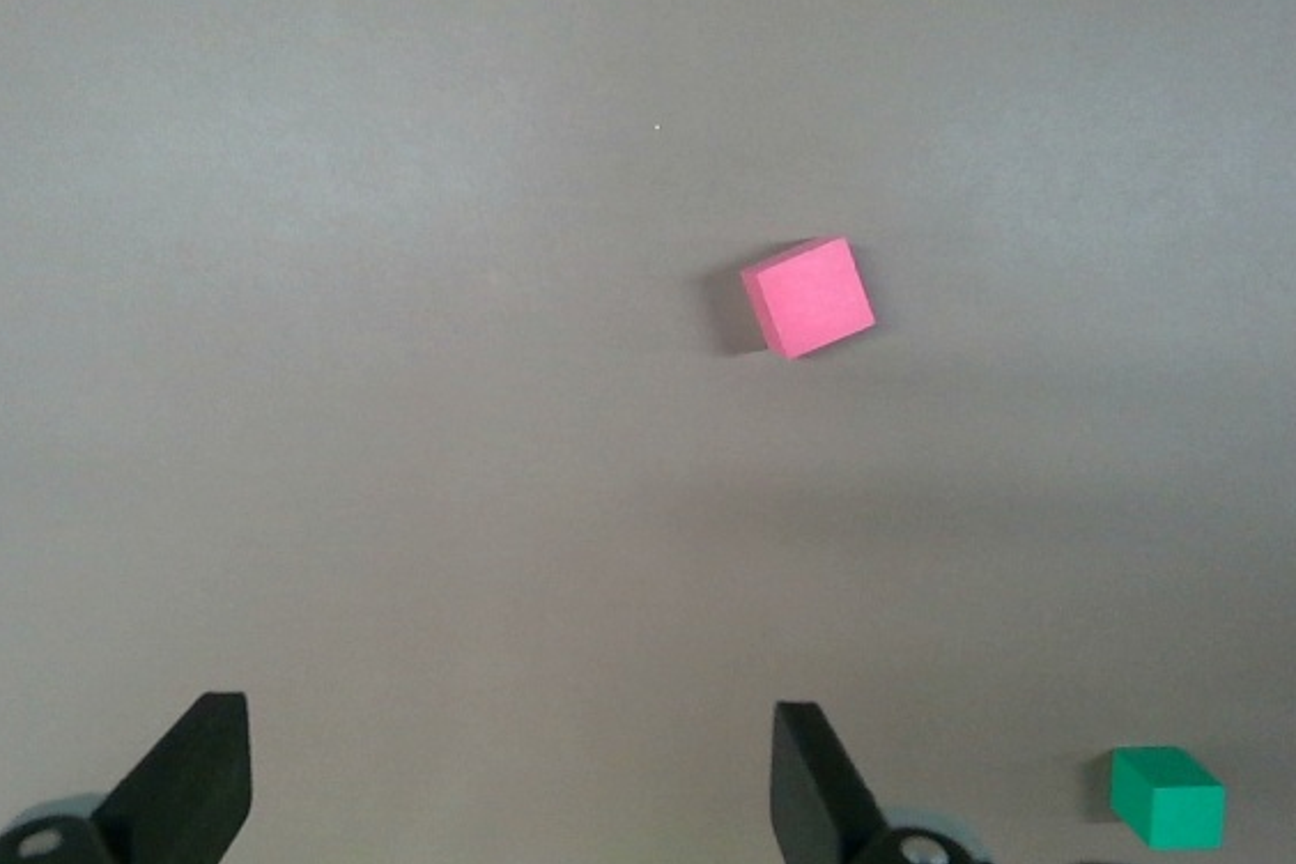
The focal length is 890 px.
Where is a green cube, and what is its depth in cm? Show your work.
Location: (1166, 796)
Opposite edges: (1167, 747), (1167, 849)
Apparent span = 849 − 747 = 102 px
Actual span ≈ 7.0 cm
Distance from the camera = focal length × actual span / apparent span = 890 × 7.0 / 102 = 61.1 cm
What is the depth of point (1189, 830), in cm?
62.8
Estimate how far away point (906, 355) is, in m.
0.619
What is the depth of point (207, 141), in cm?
60.8
